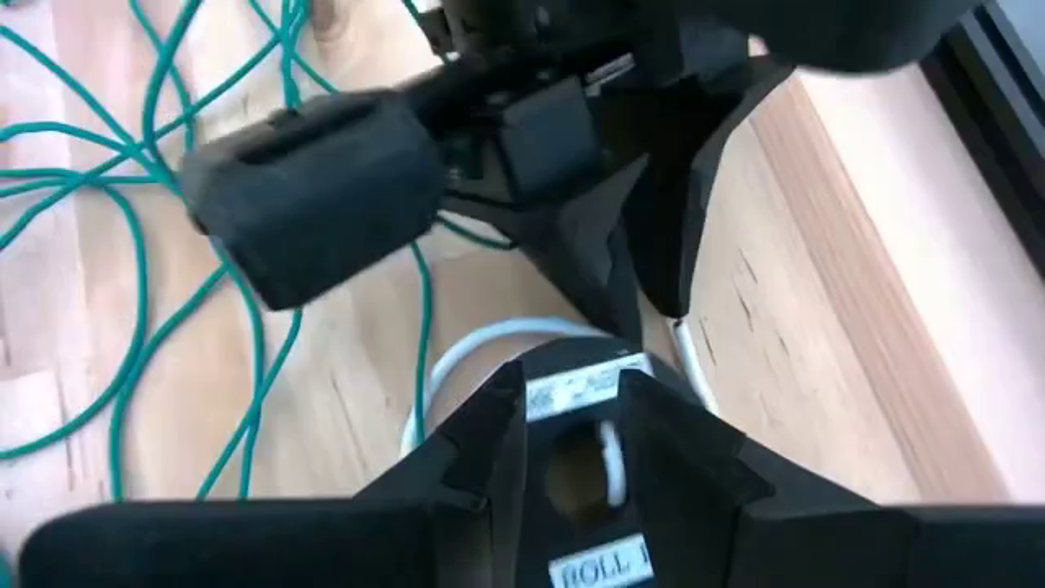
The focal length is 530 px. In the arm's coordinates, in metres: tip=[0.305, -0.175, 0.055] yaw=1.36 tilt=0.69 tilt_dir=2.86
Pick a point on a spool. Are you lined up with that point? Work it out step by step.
Spool: at (582, 474)
Going straight down, the gripper lands at: (561, 402)
Gap right in the picture ≈ 0.005 m
Gap up in the picture ≈ -0.017 m
Picture right, in the arm's axes = (cos(yaw), sin(yaw)) = (cos(1.36), sin(1.36)) = (0.209, 0.978)
Picture up, in the arm's axes = (-sin(yaw), cos(yaw)) = (-0.978, 0.209)
Move = gap right × picture right + gap up × picture up = 0.005 × (0.209, 0.978) + (-0.017) × (-0.978, 0.209) = (0.018, 0.001) m
Target = tip + move = (0.305, -0.175) + (0.018, 0.001) = (0.323, -0.174) m
Length of the move = √(0.018² + 0.001²) = 0.018 m
Lined up (within 0.02 m)? 0.018 < 0.02, so yes
